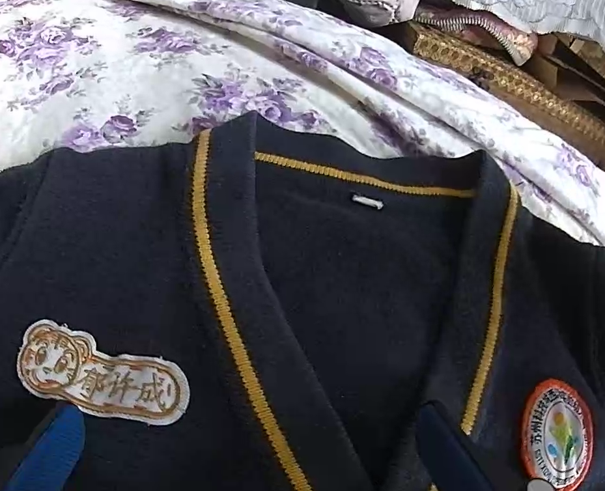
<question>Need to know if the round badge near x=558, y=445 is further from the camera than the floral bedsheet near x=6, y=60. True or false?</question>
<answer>false</answer>
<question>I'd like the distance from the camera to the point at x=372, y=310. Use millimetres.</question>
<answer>146 millimetres from the camera.</answer>
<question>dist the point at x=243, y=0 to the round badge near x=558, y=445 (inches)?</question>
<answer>approx 13.4 inches</answer>
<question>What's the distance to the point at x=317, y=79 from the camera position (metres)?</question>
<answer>Looks like 0.226 metres.</answer>
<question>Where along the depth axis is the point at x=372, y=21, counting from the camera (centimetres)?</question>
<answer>The camera is 39.1 centimetres from the point at x=372, y=21.</answer>
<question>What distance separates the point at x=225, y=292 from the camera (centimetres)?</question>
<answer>That's 13.2 centimetres.</answer>
